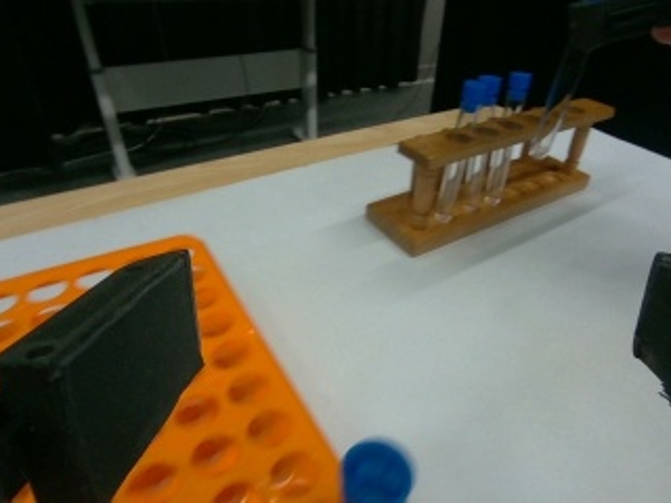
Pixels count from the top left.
**Out of point (495,72) and point (569,267), which is closer in?
Options: point (495,72) | point (569,267)**
point (569,267)

**Please tell me the depth of point (378,311) as seen from the camera.
Options: 31 cm | 48 cm | 73 cm**
31 cm

**Depth to point (101,260), please.
Options: 27 cm | 59 cm**
27 cm

**Can you tell me which is farther away, point (248,390) or point (74,195)?
Options: point (74,195) | point (248,390)**
point (74,195)

